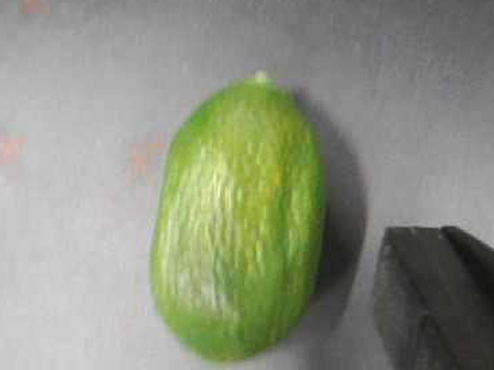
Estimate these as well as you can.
How far should the jaws open to grab the green fruit in cm? Roughly is fine. Say it as you would aloud.
Answer:
Five centimetres.
The green fruit — real length in cm? Roughly is fine. Say it as you would aloud.
Answer:
Nine centimetres.
